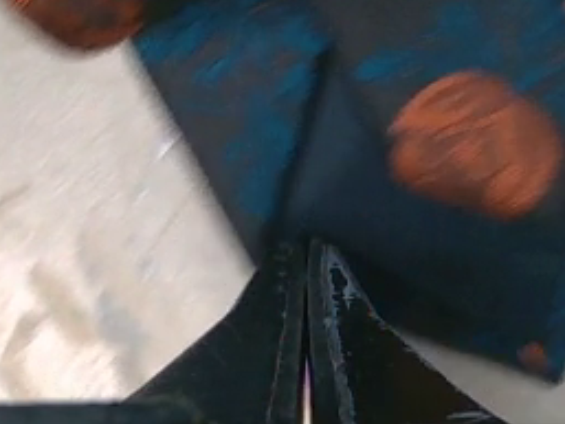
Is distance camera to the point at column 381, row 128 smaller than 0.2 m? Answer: Yep.
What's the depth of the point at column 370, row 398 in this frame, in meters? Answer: About 0.081 m.
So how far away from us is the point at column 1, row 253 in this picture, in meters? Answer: About 0.179 m.
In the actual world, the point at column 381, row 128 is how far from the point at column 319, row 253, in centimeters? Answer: About 2.2 cm.
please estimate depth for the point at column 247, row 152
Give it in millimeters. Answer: About 141 mm.
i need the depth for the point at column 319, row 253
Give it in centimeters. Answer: About 13.6 cm.
